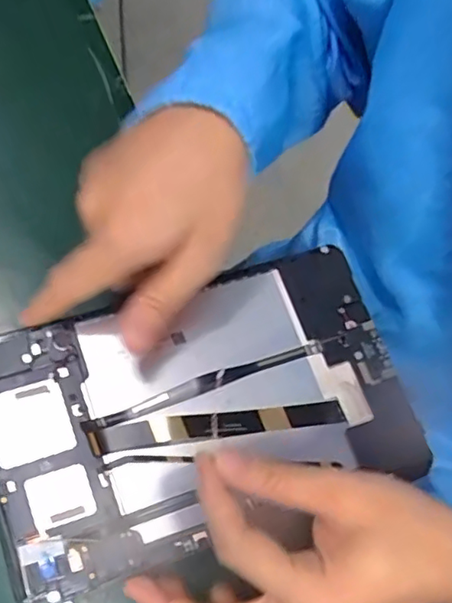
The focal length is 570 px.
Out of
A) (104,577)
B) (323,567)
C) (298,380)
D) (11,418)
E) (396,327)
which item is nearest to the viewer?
(323,567)

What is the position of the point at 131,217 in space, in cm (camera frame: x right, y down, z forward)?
(-4.8, -4.0, 29.3)

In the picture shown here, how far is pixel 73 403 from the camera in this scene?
0.316 metres

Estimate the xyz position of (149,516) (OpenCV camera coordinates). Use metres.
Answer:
(-0.042, 0.118, 0.295)

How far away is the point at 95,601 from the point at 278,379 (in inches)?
6.47

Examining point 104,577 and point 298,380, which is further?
point 298,380

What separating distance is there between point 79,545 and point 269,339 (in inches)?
6.42

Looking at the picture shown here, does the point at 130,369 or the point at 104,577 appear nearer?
the point at 104,577

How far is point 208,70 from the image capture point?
324mm

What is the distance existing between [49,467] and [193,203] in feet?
0.527

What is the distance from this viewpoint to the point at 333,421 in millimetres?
334

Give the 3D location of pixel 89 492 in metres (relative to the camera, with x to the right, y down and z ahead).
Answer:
(-0.074, 0.104, 0.294)

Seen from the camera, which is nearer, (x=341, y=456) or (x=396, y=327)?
(x=341, y=456)

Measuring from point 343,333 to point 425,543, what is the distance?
0.143m

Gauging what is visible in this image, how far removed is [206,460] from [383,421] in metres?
0.122

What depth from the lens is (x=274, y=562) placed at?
23.7cm

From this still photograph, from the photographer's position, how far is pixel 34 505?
28.7 centimetres

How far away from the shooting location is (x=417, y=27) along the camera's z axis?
31.8cm

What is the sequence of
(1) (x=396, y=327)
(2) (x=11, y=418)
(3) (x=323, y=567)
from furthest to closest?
(1) (x=396, y=327), (2) (x=11, y=418), (3) (x=323, y=567)

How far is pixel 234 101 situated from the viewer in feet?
1.016

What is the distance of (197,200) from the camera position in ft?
0.998

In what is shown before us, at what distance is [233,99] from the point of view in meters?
0.311

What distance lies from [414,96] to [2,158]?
279 mm
